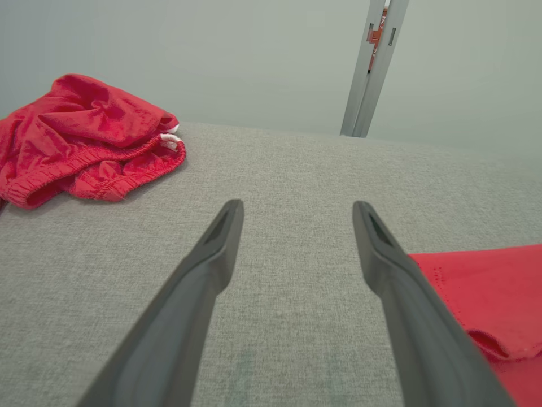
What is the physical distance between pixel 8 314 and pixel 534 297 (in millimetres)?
358

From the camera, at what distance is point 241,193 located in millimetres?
265

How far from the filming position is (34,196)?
23.2 cm

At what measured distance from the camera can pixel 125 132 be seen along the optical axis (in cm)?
26.4

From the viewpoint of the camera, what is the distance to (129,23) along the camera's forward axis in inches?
22.56

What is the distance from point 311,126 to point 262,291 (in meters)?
0.588

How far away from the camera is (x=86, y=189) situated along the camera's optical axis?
237 mm

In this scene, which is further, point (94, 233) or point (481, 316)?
point (94, 233)

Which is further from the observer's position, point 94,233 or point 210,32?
point 210,32

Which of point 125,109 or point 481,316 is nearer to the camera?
point 481,316

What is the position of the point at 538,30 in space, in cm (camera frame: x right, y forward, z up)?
(60.8, 54.3, 39.4)

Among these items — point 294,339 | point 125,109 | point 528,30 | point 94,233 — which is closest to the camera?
point 294,339

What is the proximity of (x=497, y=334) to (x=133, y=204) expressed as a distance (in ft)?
0.955

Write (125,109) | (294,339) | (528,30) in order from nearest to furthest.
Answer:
(294,339)
(125,109)
(528,30)

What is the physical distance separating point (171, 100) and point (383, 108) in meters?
0.528

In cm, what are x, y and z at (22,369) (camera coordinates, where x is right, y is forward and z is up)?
(-13.3, 14.9, -8.9)

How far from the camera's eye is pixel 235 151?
33.3cm

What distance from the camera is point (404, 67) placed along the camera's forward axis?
2.002ft

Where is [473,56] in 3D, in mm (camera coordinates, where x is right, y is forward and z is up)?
(473, 586, 342)

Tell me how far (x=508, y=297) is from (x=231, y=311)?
19.9cm

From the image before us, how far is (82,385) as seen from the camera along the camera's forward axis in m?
0.146

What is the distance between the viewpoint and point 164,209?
0.796 ft

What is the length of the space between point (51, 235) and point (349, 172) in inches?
11.11
